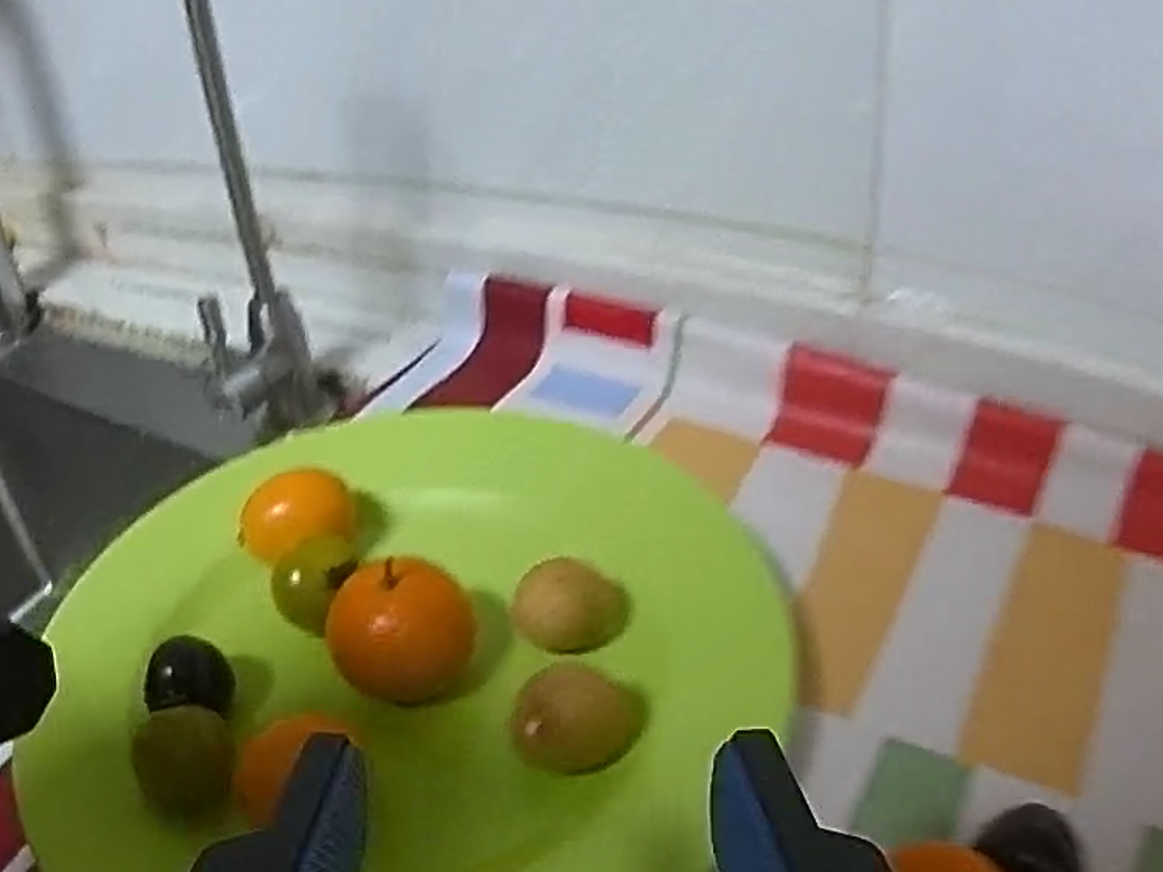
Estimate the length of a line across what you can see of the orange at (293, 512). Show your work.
True size ≈ 3.8 cm
Edge pixels: (239, 527), (353, 496)
Apparent size = √((353 − 239)² + (527 − 496)²) = 118 px
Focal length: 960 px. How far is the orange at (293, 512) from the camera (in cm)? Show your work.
Depth = focal length × true size / apparent size = 960 × 3.8 / 118 = 30.9 cm
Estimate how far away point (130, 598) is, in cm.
28.8
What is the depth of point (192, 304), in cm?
49.9
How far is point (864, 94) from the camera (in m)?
0.30
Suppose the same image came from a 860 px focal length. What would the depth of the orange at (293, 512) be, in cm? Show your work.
Depth = focal length × true size / apparent size = 860 × 3.8 / 118 = 27.7 cm
